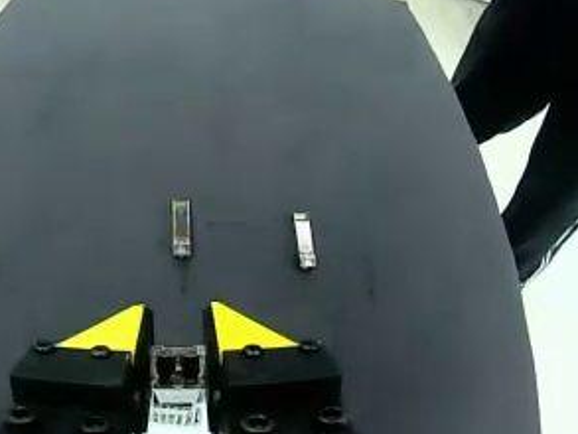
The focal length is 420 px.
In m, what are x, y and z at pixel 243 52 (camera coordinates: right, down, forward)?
(-0.053, -0.207, 0.497)

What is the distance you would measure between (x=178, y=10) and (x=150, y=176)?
0.295 m

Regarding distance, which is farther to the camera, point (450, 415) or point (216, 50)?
point (216, 50)

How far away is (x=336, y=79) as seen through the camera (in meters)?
0.502

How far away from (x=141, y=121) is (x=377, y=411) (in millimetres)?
356

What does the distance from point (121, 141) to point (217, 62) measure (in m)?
0.168

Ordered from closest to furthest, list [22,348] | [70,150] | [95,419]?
[95,419] < [22,348] < [70,150]

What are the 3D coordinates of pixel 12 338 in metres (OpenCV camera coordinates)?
(-0.205, 0.103, 0.262)

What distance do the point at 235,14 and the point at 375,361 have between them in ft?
1.573

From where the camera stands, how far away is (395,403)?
1.016 ft

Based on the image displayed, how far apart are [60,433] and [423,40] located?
0.685 m

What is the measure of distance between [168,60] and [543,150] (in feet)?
2.422

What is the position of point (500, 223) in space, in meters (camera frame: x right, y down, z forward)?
(0.243, 0.015, 0.434)

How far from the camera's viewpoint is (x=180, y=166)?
38.5cm

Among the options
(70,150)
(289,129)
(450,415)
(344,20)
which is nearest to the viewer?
(450,415)

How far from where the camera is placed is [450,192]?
441 millimetres

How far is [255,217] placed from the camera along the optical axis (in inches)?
14.72

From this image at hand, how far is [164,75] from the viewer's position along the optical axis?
44.7 centimetres

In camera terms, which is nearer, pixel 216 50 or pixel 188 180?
pixel 188 180

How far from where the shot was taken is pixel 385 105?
49.6 cm

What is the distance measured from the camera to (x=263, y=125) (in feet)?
1.426

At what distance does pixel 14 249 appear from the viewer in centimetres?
29.9

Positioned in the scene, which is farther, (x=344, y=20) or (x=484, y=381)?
(x=344, y=20)
